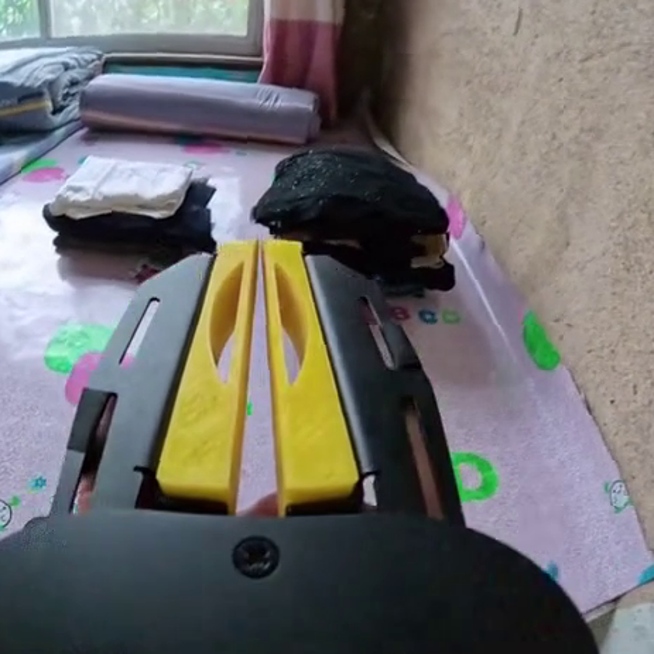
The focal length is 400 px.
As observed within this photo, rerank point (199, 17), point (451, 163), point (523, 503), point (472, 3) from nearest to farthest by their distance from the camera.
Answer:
point (523, 503), point (472, 3), point (451, 163), point (199, 17)

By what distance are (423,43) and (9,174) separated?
4.399 feet

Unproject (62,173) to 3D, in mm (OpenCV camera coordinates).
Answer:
(-769, -431, 934)

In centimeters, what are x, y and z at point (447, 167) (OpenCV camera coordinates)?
(33.3, -40.9, 99.4)

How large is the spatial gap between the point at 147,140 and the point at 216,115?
10.70 inches

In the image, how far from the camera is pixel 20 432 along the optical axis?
0.418 meters

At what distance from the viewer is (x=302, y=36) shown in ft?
4.053

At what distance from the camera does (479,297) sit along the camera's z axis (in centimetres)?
82.5

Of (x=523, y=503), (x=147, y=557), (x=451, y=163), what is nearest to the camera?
(x=147, y=557)

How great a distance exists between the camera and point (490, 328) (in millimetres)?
759

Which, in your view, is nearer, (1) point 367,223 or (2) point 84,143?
(1) point 367,223

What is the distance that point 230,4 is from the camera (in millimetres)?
1408

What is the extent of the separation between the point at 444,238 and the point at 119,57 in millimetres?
1567

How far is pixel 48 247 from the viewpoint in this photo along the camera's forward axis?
690 mm

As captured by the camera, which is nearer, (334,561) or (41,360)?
(334,561)

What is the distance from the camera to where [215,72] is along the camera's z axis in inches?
55.71

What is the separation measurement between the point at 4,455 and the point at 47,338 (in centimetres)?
21.6

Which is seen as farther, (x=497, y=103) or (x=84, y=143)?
(x=84, y=143)

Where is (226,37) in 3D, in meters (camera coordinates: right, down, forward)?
(-0.425, -1.319, 1.471)

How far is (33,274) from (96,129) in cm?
88.4

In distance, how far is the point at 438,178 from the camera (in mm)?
1046

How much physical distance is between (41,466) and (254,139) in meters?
1.248

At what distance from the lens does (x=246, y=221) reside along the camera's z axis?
0.903 m
